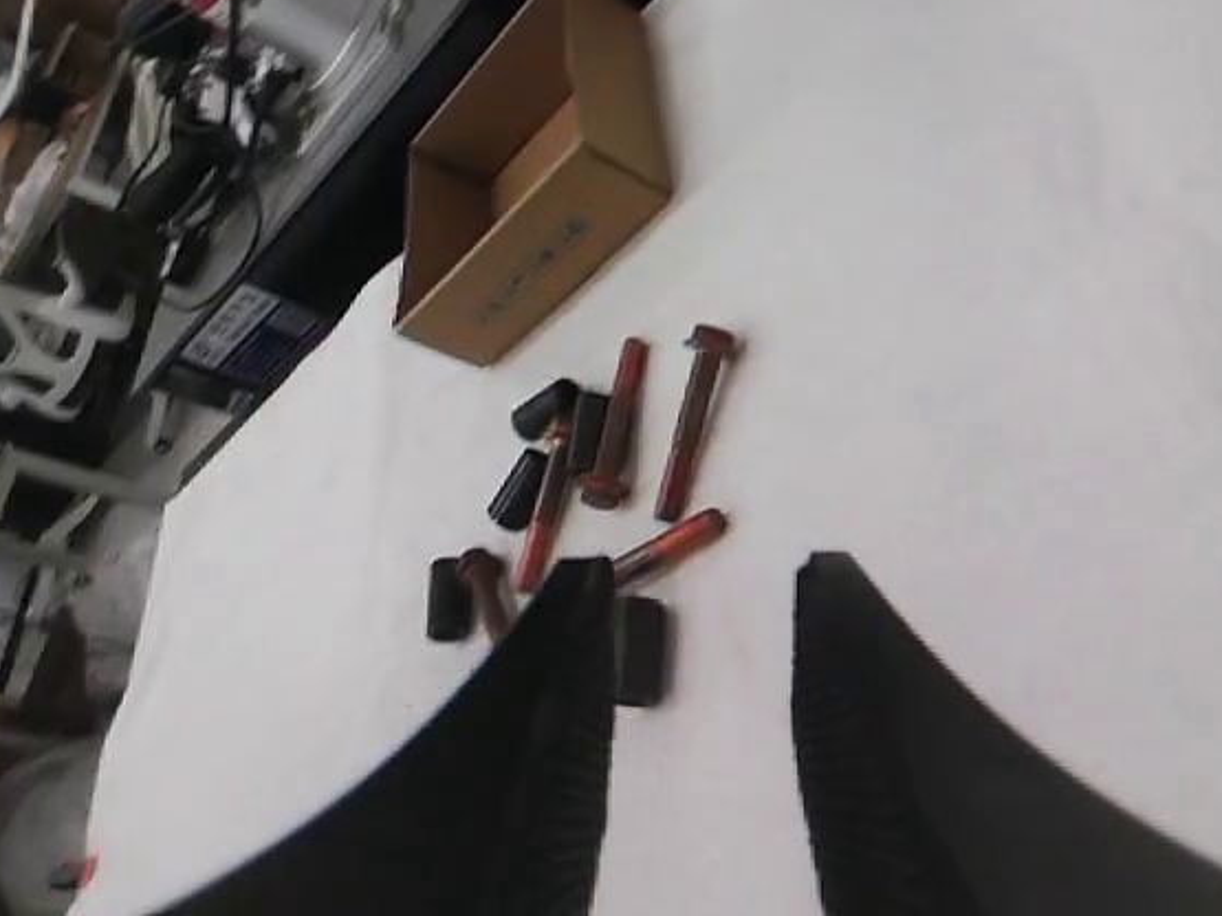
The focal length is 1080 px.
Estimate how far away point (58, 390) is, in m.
3.950
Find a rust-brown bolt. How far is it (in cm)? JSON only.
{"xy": [481, 569], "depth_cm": 44.6}
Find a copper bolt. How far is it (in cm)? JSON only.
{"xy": [716, 344], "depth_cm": 37.8}
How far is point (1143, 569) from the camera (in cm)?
24.3
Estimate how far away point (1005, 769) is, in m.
0.082
